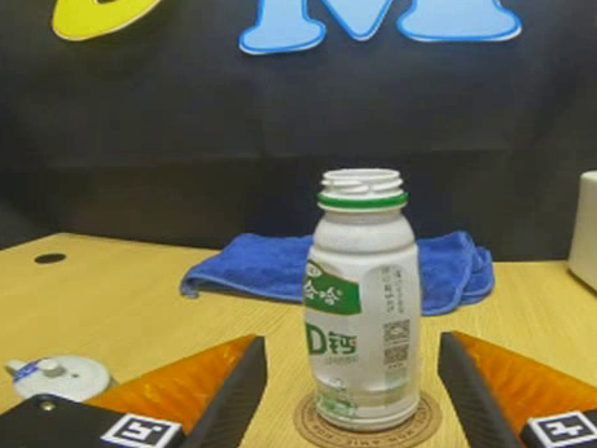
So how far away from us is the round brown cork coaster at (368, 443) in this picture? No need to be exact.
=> 19 cm
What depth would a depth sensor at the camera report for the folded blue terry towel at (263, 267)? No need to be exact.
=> 43 cm
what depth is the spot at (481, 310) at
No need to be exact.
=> 35 cm
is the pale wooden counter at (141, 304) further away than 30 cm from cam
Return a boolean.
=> true
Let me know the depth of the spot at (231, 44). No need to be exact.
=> 51 cm
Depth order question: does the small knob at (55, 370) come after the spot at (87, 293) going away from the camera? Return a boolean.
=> false
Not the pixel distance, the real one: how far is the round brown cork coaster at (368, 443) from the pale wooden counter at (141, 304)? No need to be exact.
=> 30 cm
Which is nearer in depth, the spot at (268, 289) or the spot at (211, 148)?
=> the spot at (268, 289)
